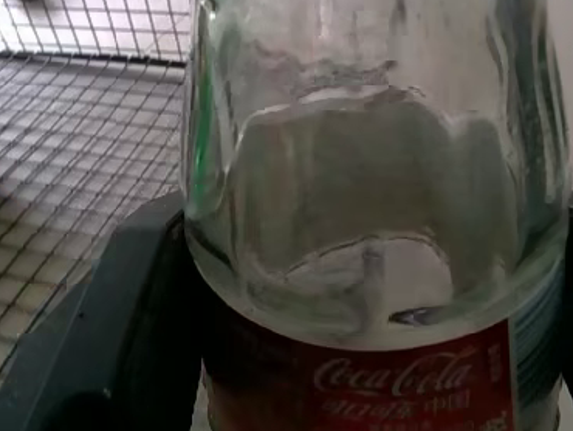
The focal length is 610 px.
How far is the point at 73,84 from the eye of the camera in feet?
1.076

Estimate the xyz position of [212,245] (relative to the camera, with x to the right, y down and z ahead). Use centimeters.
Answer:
(-0.8, 0.3, 7.2)

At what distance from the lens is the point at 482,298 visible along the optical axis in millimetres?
66

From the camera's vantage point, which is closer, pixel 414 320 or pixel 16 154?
pixel 414 320

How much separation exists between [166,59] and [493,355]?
30.4cm

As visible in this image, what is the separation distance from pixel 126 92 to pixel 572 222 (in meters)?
0.276

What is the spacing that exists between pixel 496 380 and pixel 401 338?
0.51 inches

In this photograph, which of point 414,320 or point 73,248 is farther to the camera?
point 73,248

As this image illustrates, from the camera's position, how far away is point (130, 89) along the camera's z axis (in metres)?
0.321

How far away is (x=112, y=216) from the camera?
0.254m

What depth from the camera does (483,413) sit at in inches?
2.74

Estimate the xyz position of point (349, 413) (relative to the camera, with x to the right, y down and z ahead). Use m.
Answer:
(0.007, 0.022, 0.069)

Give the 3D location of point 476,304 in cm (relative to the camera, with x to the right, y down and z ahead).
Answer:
(2.0, 1.0, 6.6)

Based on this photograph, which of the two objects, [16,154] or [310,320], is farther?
[16,154]

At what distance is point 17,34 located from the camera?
1.200ft

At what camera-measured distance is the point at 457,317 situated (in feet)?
0.216

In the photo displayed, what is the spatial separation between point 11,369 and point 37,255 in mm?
190

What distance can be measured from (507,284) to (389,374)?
0.053ft

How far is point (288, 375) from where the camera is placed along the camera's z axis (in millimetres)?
71

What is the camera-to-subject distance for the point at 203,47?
70 mm
